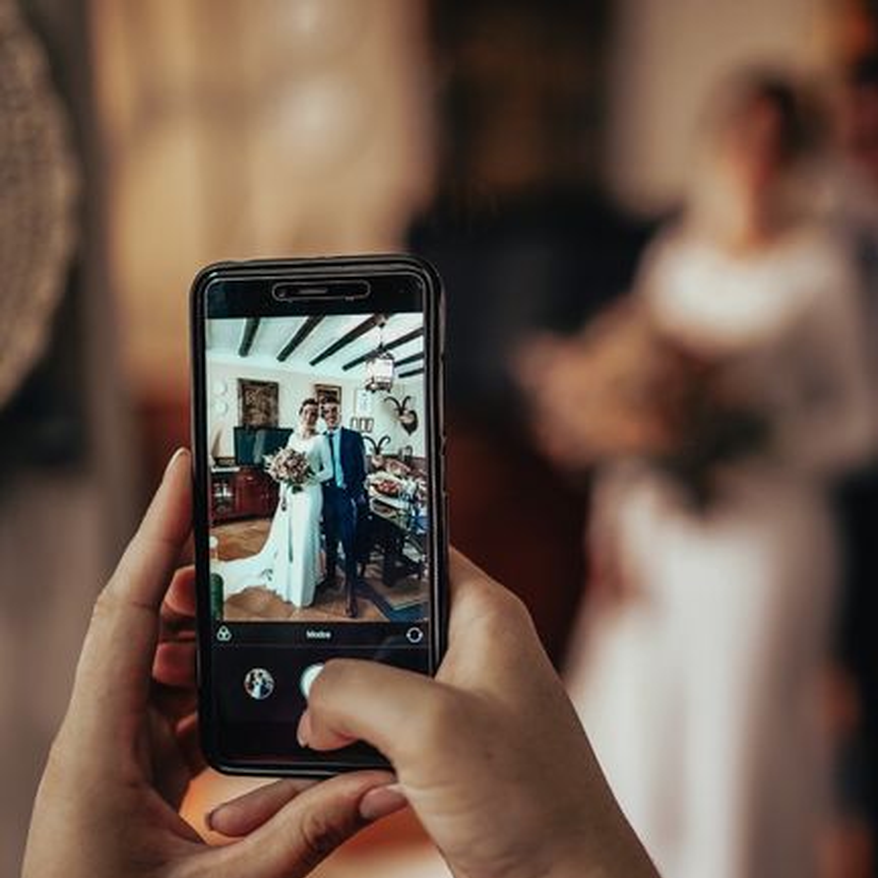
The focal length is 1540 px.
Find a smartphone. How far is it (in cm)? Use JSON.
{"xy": [314, 492], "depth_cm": 43.4}
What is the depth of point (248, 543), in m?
0.444
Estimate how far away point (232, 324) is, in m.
0.450
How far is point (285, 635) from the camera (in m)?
0.451
